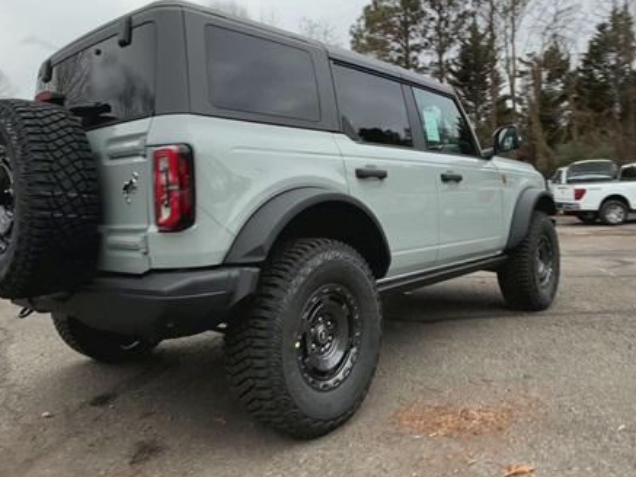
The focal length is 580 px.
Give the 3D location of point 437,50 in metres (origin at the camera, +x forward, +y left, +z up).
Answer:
(30.19, -6.05, 9.66)

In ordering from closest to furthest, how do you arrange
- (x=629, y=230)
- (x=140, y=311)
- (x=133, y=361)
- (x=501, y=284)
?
(x=140, y=311)
(x=133, y=361)
(x=501, y=284)
(x=629, y=230)

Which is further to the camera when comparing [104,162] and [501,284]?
[501,284]

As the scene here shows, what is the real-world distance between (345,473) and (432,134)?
252 centimetres

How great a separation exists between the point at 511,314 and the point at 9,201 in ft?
13.3

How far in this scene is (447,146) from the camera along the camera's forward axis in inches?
169

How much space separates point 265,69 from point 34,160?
118 centimetres

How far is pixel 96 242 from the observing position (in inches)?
95.5

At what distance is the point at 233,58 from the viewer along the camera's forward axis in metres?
2.63

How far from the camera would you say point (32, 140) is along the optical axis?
89.0 inches

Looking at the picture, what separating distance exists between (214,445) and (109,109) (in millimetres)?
1646

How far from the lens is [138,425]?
9.53ft

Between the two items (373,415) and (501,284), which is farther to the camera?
(501,284)

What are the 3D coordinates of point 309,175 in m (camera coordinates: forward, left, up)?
(2.80, 0.05, 0.31)

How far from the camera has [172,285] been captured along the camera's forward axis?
2.23 m

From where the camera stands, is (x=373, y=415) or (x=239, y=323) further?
(x=373, y=415)

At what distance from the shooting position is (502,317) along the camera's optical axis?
4989 millimetres

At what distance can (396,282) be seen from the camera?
11.5ft

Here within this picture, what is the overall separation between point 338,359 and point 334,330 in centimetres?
14

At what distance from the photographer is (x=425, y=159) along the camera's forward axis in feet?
12.5

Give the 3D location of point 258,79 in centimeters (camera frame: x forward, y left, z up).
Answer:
(275, 29, 77)

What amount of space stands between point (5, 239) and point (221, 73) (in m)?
1.28

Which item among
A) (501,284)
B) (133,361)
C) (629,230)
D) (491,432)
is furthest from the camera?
(629,230)
